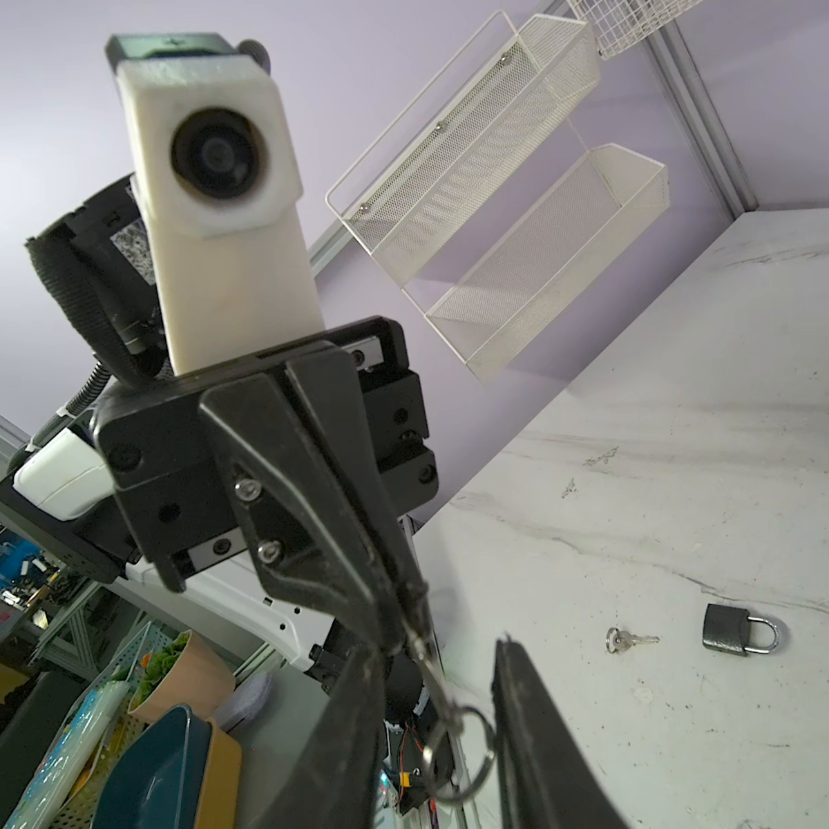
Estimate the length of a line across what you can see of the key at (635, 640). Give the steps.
True span ≈ 4.4 cm
Edge pixels: (606, 640), (659, 640)
Span in the image = 659 - 606 = 53 px
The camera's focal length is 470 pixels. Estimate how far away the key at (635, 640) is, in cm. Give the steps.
Depth = focal length * true span / span in the image = 470 * 4.4 / 53 = 39.0 cm
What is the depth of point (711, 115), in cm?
67.9
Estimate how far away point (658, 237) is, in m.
0.737
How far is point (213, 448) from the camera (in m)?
0.129
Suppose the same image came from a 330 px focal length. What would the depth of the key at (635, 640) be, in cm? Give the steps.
Depth = focal length * true span / span in the image = 330 * 4.4 / 53 = 27.4 cm
